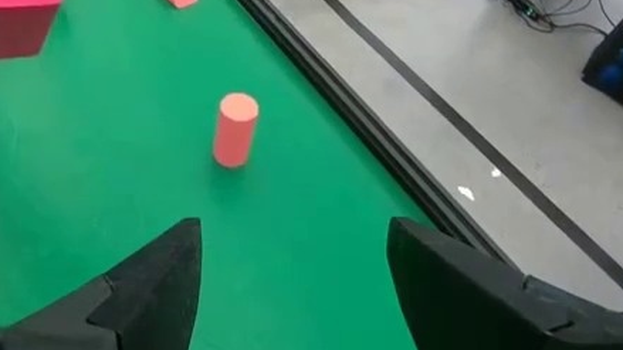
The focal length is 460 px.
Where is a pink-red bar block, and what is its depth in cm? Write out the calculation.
Position in the image: (237, 118)
Endpoints: (215, 126), (253, 134)
Apparent span = √((253 − 215)² + (134 − 126)²) = 39 px
Real span ≈ 2.9 cm
Depth = focal length × real span / apparent span = 460 × 2.9 / 39 = 34.2 cm
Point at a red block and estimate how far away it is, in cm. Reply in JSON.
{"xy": [7, 7], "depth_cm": 15.5}
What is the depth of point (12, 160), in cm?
35.9
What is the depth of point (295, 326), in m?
0.312
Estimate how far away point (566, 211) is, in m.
1.557
